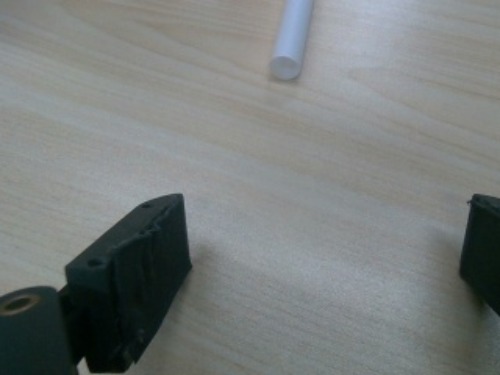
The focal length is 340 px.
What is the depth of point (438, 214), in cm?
11.2
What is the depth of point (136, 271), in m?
0.066
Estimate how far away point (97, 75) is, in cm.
14.2
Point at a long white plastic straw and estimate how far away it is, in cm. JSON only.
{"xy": [289, 27], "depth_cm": 14.4}
